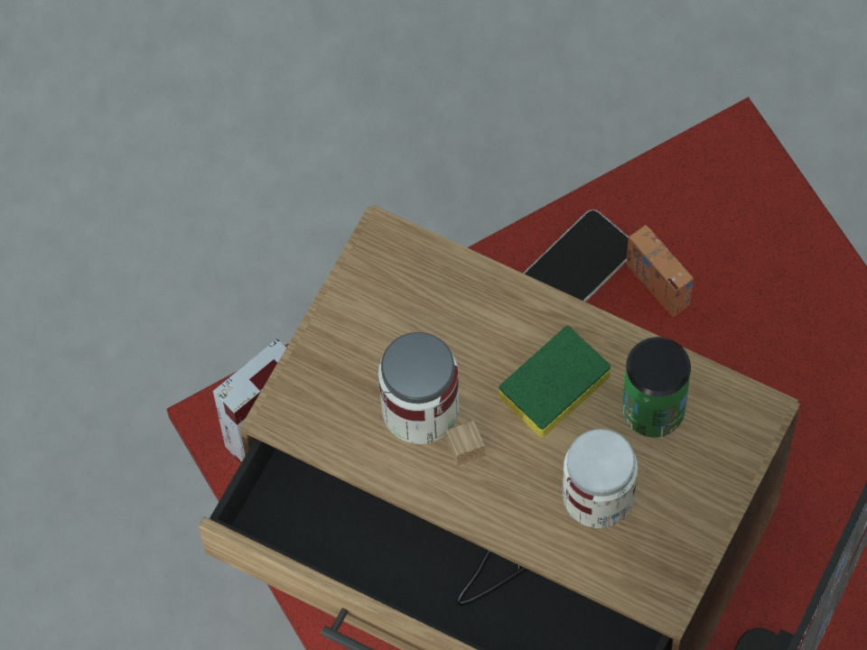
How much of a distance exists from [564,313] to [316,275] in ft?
3.522

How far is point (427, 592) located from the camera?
345.6 cm

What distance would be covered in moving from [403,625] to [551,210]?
69.6 cm

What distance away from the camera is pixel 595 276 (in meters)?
3.817

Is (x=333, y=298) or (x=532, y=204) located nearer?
(x=333, y=298)

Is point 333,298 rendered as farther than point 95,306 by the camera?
No

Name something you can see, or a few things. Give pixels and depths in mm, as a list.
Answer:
- can (656, 386): 3309 mm

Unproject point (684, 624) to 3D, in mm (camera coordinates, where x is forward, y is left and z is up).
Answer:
(3336, -256, -306)

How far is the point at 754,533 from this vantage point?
3.589m

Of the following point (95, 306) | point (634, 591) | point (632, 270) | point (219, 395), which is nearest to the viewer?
point (634, 591)

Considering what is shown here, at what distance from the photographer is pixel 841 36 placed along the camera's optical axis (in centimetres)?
463.5

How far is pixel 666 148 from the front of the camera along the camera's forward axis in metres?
3.890

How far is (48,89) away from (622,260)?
3.744 ft

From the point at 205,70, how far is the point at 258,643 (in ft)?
2.807

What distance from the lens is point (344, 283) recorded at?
3.495 meters

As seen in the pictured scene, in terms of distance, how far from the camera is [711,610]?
3509mm

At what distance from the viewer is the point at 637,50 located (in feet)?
15.200

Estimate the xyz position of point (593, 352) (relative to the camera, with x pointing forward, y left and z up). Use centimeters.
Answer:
(342.4, -16.8, -2.9)
